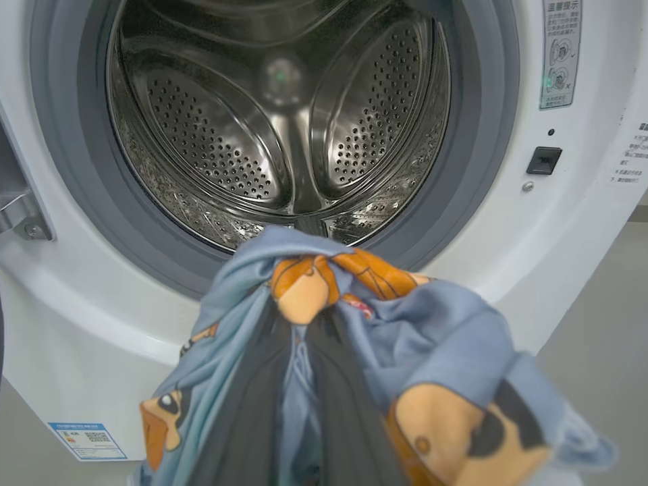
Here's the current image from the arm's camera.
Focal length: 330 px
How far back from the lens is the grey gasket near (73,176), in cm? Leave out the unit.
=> 21.0
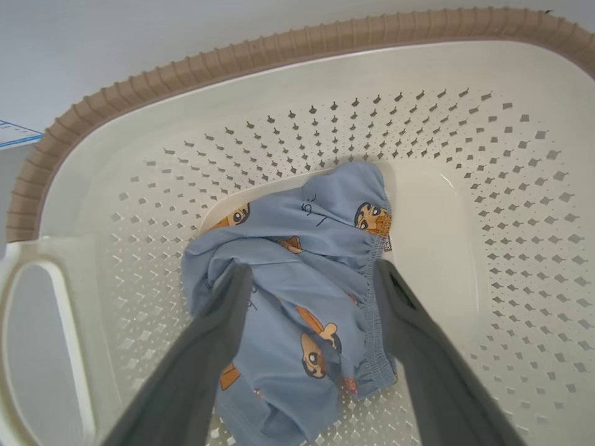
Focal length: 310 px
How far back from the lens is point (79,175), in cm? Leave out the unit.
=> 14.4
